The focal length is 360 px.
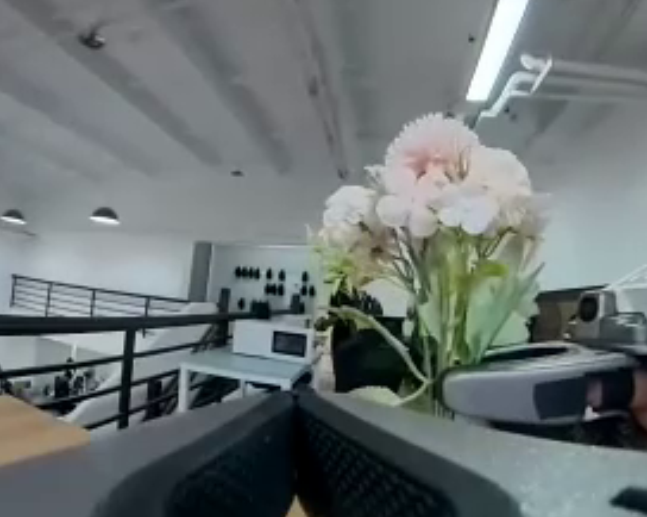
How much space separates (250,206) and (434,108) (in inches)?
142.57

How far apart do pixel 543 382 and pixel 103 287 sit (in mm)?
7187

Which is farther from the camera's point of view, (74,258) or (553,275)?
(74,258)

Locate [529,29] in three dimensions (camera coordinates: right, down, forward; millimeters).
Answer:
(1724, -1800, 2417)

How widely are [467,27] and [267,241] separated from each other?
178.92 inches

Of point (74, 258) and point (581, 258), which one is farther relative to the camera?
point (74, 258)

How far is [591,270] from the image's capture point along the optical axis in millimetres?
3673

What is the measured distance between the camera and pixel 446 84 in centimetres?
337.2

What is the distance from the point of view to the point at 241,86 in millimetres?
3907

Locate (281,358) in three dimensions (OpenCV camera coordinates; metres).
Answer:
(-0.290, 0.721, 2.540)

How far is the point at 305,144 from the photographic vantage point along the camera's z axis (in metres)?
5.388

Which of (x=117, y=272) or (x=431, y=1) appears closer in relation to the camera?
(x=431, y=1)

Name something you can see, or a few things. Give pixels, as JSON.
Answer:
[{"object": "flowers", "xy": [438, 198]}]

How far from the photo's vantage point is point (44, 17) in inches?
96.71

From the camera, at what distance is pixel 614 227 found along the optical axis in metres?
3.275

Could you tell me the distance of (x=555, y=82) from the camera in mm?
2239

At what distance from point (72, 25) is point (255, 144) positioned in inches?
115.87

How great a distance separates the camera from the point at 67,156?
5462 mm
